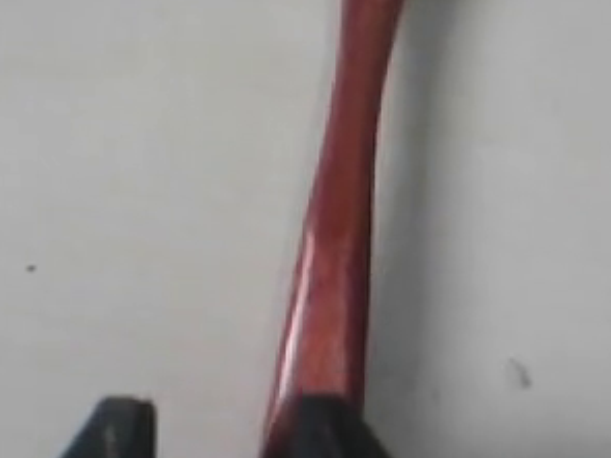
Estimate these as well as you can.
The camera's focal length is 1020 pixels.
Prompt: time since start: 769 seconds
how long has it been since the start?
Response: it's been 769 seconds since the start.

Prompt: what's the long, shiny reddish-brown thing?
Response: it looks like the handle of some utensil or tool, but the rest of it is out of view.

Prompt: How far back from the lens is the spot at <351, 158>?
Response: Maybe 14.8 cm.

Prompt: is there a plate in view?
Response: no, there's no plate in view.

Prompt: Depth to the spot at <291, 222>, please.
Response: I'd say 15.9 cm.

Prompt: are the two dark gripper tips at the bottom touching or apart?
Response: they're apart

